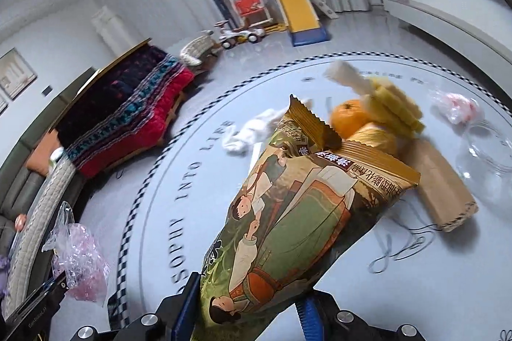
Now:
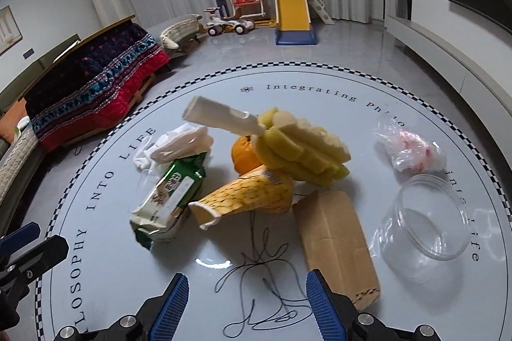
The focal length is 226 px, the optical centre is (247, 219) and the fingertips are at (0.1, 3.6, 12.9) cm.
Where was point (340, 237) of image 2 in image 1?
[441, 167]
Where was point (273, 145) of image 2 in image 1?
[384, 101]
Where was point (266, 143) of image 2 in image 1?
[379, 100]
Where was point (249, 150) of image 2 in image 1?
[352, 115]
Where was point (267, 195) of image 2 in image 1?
[387, 140]
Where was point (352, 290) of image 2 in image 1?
[463, 202]
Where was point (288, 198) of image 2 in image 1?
[395, 147]
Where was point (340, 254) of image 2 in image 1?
[446, 178]
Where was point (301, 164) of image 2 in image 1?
[399, 118]
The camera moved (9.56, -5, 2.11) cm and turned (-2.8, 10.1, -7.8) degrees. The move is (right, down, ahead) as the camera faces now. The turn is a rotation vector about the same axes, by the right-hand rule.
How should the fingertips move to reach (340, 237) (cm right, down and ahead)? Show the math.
Match in image 1: (441, 167)
Lens distortion: too large to triangulate
Depth by eye ≈ 16.7 cm
Right of the camera ≈ 7.3 cm
Down from the camera ≈ 1.4 cm
Offset = (right, down, depth) - fingertips = (7.3, 1.4, 16.7) - (0.1, 3.6, 12.9) = (7.2, -2.2, 3.8) cm
Would closing now pinch that exact spot? no
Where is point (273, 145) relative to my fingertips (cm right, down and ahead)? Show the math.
Match in image 1: (384, 101)
Lens distortion: too large to triangulate
Depth by eye ≈ 16.1 cm
Right of the camera ≈ 1.9 cm
Down from the camera ≈ -5.5 cm
Offset = (right, down, depth) - fingertips = (1.9, -5.5, 16.1) - (0.1, 3.6, 12.9) = (1.8, -9.1, 3.2) cm
Would closing now pinch that exact spot? no
